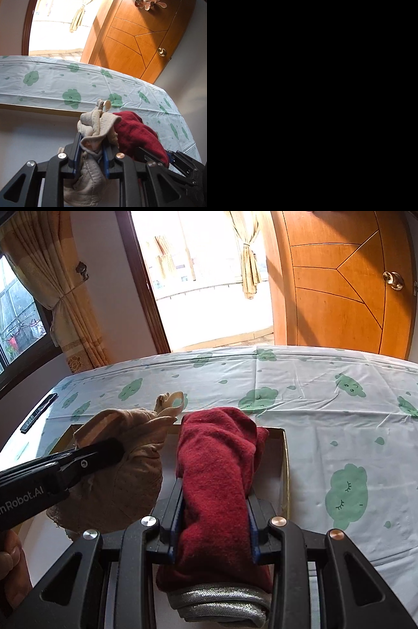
Need to know the nearer one: pixel (47, 176) or the white drawer at (25, 132). -> Pixel (47, 176)
How far away does pixel (71, 197) sit from the point where this was shot? Report lengths in centimetres. -> 6.2 centimetres
Would you say pixel (11, 138) sits under 7 centimetres away from the camera? Answer yes or no. -> No
I'm wondering how far the white drawer at (25, 132) is from pixel (169, 146). Report lengths in centimetres. -> 36.5 centimetres
